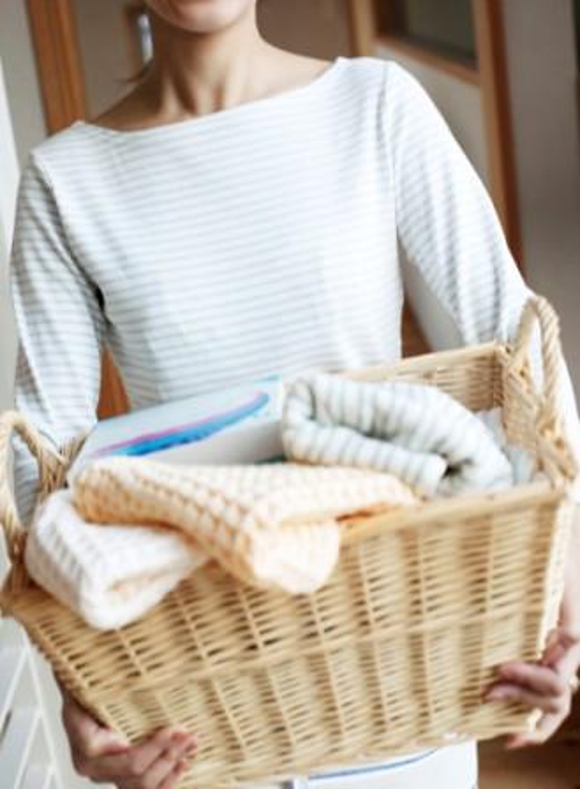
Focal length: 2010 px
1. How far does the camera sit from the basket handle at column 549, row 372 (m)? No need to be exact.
Roughly 1.5 meters
